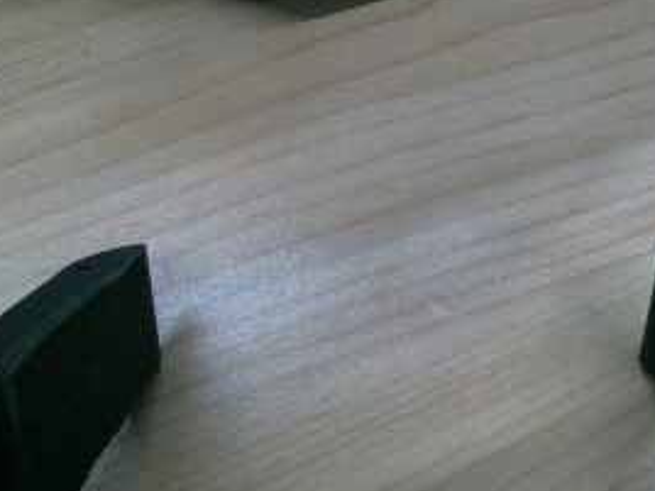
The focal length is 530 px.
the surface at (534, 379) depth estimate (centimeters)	10
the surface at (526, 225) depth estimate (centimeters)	11
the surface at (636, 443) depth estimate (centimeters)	9
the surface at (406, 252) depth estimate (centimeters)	11
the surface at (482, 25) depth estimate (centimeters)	14
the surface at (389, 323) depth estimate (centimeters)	10
